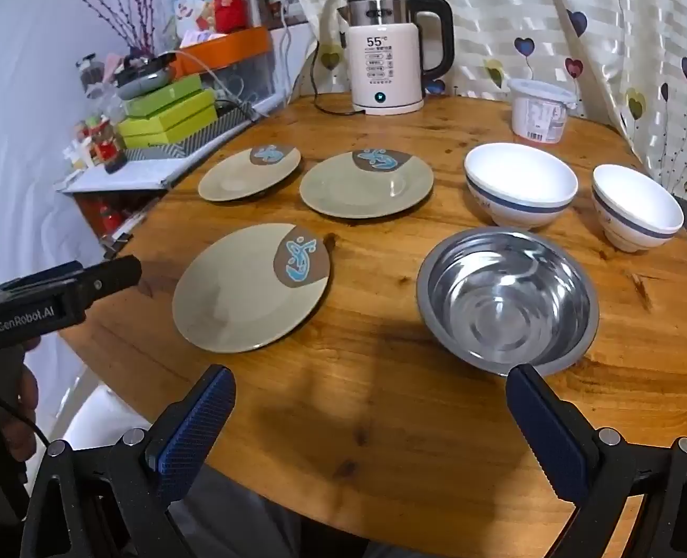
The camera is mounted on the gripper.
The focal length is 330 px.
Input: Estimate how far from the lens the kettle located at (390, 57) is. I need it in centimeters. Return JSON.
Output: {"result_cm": 46.5}
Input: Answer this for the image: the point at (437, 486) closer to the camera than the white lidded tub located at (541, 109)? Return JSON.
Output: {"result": true}
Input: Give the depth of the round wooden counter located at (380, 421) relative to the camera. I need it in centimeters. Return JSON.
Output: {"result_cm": 18.8}
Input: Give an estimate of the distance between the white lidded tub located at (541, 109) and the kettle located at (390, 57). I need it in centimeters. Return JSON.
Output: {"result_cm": 27.0}
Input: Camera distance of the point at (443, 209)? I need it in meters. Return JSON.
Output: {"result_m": 0.322}
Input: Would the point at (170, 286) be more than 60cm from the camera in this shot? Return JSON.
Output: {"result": false}
